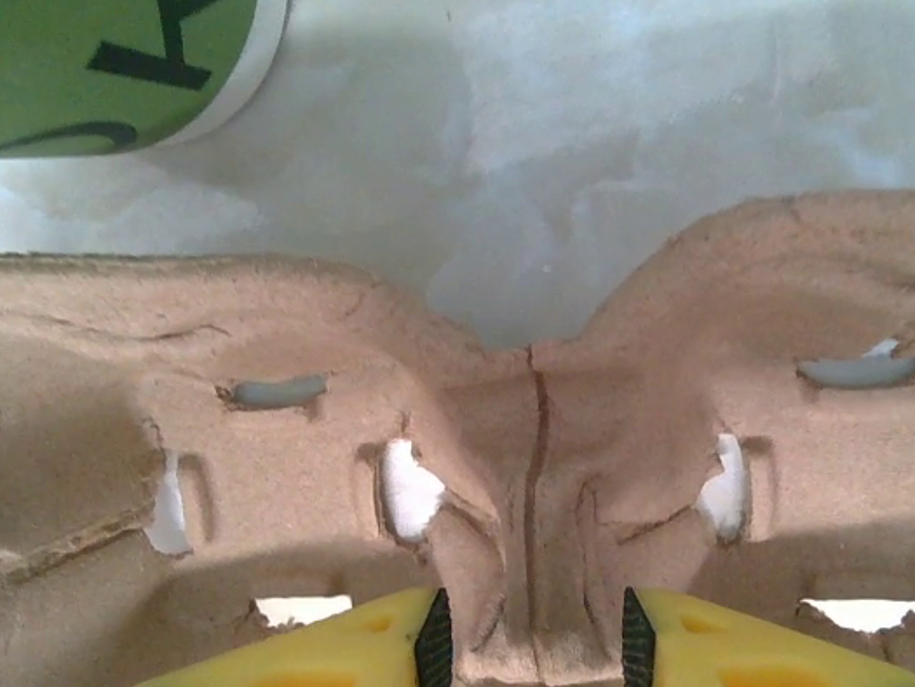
[INFO] end effector lateral offset to the black-lidded green cup (millimetres; use signs: + is left): +57
[INFO] gripper advance needed to reach the black-lidded green cup (millimetres): 34
[INFO] tool-frame up/down offset to the black-lidded green cup (millimetres; positive means down): -71
